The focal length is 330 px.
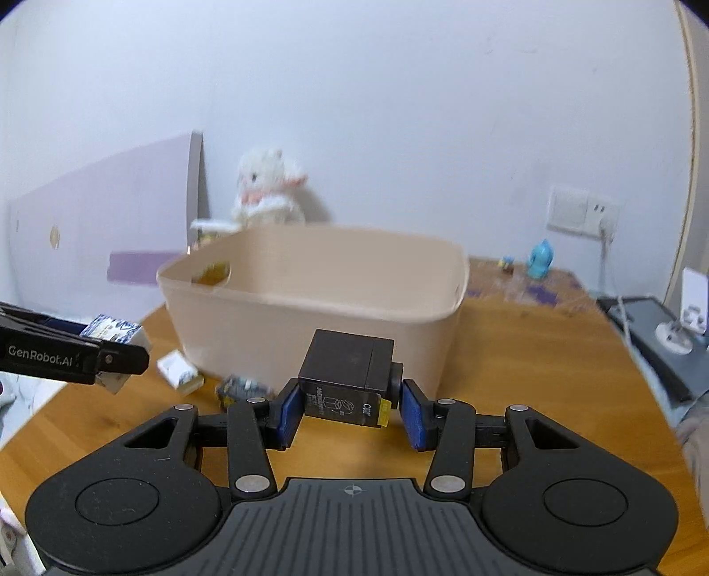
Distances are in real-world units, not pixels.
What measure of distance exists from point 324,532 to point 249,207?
0.63m

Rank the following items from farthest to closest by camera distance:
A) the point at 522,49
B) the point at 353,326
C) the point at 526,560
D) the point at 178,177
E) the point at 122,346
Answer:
the point at 178,177 → the point at 522,49 → the point at 353,326 → the point at 122,346 → the point at 526,560

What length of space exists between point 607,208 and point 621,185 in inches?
2.66

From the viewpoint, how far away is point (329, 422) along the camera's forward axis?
287mm

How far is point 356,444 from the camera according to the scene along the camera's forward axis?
0.27 metres

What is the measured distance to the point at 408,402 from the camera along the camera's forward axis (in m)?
0.12

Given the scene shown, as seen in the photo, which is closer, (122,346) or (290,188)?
(122,346)

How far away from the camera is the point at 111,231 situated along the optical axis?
0.75 meters

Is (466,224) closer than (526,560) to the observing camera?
No

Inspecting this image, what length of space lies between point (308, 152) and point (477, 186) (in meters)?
0.35

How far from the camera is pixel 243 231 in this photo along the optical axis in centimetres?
42.7

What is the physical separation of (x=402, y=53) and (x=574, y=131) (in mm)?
374

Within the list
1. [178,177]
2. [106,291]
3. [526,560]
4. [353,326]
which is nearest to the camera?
[526,560]

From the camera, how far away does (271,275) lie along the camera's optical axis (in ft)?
1.53

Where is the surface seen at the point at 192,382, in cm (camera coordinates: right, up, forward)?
(-17.3, -7.7, 31.8)

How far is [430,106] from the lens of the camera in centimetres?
53.9

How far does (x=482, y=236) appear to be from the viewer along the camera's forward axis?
63.9 cm

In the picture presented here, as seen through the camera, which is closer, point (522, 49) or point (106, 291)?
point (522, 49)

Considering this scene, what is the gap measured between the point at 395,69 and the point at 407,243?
406mm

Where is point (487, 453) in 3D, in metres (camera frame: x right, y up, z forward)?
(0.113, -0.121, 0.248)

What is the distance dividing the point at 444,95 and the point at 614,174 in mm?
396

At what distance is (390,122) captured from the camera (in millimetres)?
573

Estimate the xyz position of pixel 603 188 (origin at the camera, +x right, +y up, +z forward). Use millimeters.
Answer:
(520, 256, 513)
